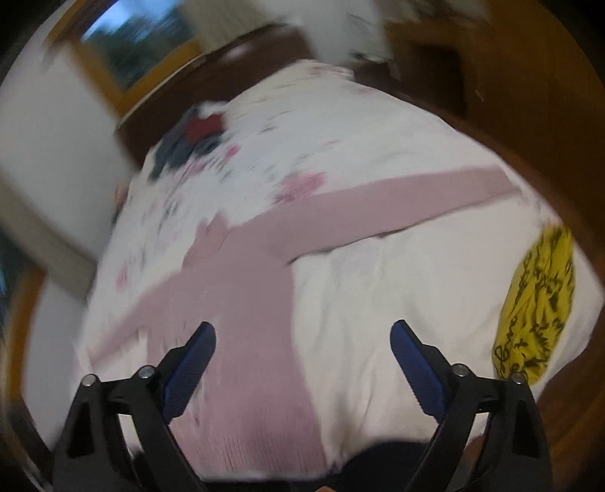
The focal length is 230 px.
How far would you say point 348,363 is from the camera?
284 millimetres

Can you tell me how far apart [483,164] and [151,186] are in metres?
1.574

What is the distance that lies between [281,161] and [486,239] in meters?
0.577

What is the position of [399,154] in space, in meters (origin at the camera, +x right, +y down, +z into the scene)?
(0.216, -0.228, 0.453)

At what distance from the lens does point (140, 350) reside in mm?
471

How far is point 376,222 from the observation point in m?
0.386

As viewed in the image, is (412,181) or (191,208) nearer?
(412,181)

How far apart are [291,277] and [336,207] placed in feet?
0.533

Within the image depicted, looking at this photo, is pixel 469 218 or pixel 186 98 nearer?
pixel 469 218

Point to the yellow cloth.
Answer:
(536, 310)

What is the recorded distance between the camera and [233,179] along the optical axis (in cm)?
75.0

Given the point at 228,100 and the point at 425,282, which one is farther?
the point at 228,100

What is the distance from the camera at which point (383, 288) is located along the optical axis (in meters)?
0.319

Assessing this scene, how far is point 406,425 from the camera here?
8.39 inches

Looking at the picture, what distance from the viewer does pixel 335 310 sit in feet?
1.090

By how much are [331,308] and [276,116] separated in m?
0.933

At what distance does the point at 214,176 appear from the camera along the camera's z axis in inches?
33.17

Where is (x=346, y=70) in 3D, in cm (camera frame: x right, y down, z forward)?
(29.5, -125.7, 117.9)
